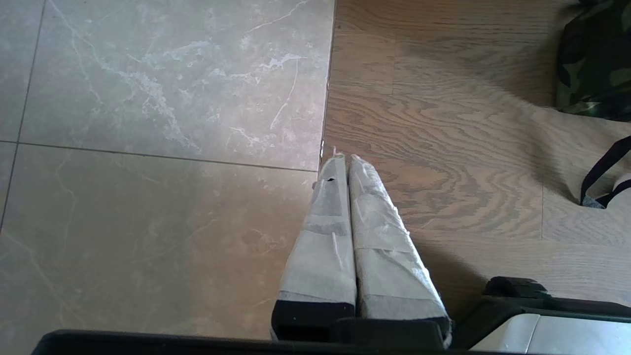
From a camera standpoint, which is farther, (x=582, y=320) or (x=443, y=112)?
(x=443, y=112)

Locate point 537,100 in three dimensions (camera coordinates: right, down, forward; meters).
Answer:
(0.436, -0.160, 0.629)

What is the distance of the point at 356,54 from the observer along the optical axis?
64.0 centimetres

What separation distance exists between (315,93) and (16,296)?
70.8cm

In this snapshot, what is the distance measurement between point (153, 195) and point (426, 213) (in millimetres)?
528

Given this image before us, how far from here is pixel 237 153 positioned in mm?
614

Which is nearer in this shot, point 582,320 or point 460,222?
point 582,320

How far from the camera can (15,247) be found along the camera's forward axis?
2.012 ft

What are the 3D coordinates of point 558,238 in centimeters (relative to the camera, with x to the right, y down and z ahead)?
(46.0, 11.1, 60.5)

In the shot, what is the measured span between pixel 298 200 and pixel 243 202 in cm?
10.6

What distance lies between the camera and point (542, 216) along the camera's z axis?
1.996 feet

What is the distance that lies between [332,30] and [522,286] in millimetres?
579

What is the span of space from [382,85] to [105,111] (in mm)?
559

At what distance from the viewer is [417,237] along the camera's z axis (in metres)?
0.604

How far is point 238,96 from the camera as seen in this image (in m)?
0.629

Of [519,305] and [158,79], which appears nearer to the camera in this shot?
[519,305]

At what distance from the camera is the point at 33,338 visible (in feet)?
1.885

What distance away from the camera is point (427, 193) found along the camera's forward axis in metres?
0.614

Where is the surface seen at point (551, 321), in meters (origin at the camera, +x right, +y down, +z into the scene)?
(0.255, 0.155, 0.346)

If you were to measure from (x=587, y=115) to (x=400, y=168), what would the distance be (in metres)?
0.367

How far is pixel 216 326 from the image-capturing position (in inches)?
22.61
